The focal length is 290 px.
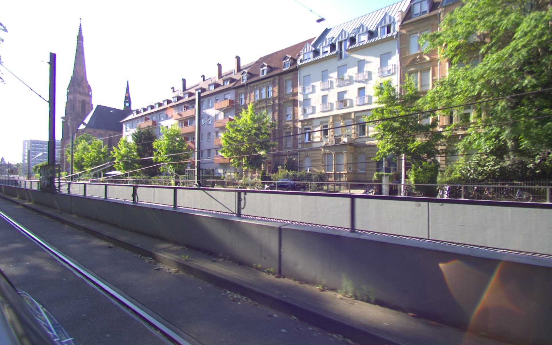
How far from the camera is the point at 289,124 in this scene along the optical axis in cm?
3757

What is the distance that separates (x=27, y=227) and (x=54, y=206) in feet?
13.0

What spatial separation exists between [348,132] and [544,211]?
25.1 metres

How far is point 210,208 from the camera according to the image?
58.8 feet

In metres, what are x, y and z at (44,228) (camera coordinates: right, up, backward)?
(-6.59, -1.59, -8.30)

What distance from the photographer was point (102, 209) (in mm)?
8255

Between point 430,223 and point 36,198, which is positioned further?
point 36,198

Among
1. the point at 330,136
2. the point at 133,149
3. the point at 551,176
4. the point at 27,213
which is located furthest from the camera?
the point at 133,149

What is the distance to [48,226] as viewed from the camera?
858 cm

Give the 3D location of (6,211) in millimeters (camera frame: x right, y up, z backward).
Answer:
(-11578, -1707, -12503)

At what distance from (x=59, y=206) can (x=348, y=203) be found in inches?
457

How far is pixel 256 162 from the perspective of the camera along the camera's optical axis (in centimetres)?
2794

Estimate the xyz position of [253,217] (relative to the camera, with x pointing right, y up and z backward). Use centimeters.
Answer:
(-98, -241, -1534)

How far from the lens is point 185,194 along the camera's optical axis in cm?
1986

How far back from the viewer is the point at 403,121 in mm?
17561

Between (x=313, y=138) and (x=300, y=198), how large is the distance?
2287 cm

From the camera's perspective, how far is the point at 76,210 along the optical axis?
9.98 meters

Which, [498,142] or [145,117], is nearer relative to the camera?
[498,142]

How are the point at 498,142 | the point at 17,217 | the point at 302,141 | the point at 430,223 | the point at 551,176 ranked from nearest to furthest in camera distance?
the point at 430,223
the point at 17,217
the point at 551,176
the point at 498,142
the point at 302,141

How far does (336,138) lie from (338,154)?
1.63 meters

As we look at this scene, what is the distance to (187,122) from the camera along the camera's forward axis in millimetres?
54142

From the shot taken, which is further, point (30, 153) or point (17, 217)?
point (30, 153)

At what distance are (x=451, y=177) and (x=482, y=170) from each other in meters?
2.64
